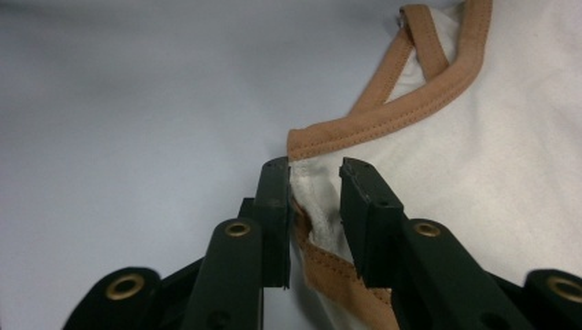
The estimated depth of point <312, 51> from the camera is 15 cm.
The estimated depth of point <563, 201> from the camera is 10 cm.
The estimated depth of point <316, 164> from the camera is 10 cm.
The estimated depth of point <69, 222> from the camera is 11 cm.
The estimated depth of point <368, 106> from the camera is 13 cm.
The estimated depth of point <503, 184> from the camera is 10 cm.
